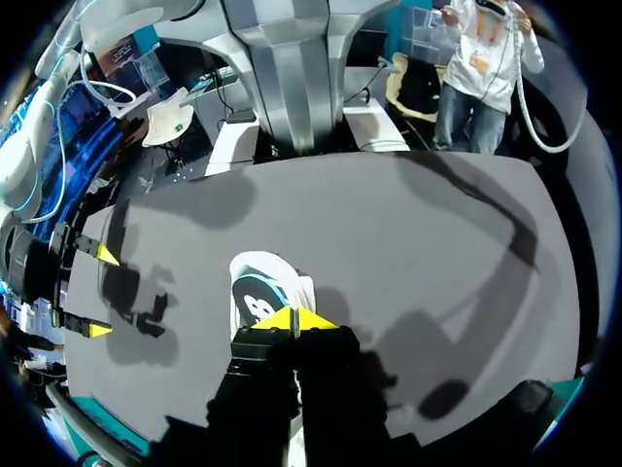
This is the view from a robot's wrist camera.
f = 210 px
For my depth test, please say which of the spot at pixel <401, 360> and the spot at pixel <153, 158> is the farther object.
the spot at pixel <153, 158>

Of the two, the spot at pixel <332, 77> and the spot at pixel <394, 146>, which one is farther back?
the spot at pixel <394, 146>

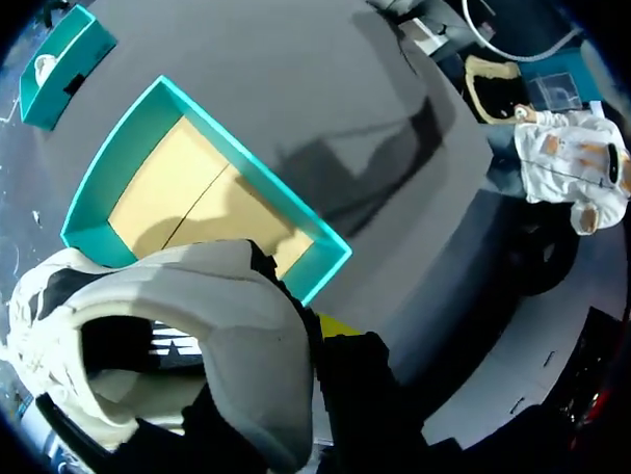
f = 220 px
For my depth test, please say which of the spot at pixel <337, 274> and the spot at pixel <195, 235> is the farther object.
the spot at pixel <337, 274>

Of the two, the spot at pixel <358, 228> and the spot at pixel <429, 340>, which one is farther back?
the spot at pixel <429, 340>

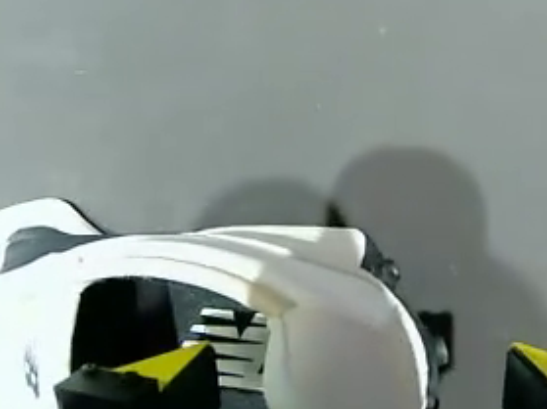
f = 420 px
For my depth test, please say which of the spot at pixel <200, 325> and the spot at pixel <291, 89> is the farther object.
the spot at pixel <291, 89>

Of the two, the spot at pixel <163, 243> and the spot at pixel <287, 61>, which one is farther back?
the spot at pixel <287, 61>

